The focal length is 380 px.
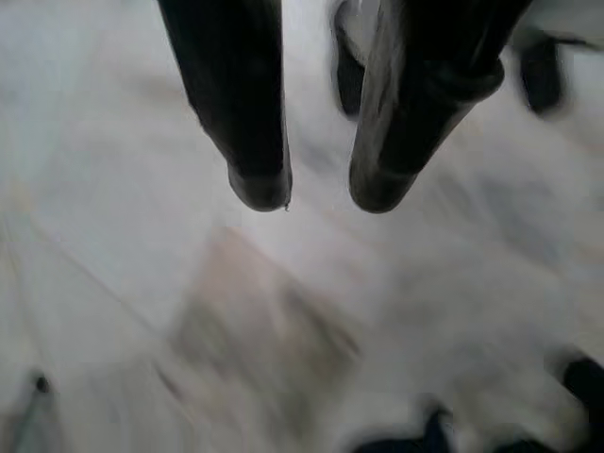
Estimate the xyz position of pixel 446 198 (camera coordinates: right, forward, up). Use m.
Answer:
(0.236, 0.613, 0.054)

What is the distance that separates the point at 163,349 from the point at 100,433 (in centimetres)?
21.8

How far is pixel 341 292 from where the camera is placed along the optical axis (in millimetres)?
622

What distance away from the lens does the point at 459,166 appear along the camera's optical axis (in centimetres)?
60.6

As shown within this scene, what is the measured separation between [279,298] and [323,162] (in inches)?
9.15

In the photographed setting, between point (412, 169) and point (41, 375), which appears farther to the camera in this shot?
point (41, 375)

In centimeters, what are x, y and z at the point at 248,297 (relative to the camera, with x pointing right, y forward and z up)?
(-8.9, 62.0, -10.9)

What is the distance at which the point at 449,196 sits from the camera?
2.010 feet

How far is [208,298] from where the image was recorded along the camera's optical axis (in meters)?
0.620

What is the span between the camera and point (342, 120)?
593 mm

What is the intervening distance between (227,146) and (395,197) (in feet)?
0.144

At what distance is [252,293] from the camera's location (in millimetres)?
619

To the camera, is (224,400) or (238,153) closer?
(238,153)

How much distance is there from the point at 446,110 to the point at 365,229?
55.6 cm

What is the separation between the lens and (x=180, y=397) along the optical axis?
2.099 ft

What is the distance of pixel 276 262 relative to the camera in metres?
0.615

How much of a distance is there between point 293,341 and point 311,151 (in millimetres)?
313

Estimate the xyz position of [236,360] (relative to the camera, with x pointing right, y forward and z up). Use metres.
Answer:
(-0.111, 0.629, -0.215)

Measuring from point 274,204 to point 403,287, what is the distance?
0.568 meters

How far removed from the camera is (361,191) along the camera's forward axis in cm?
9.4
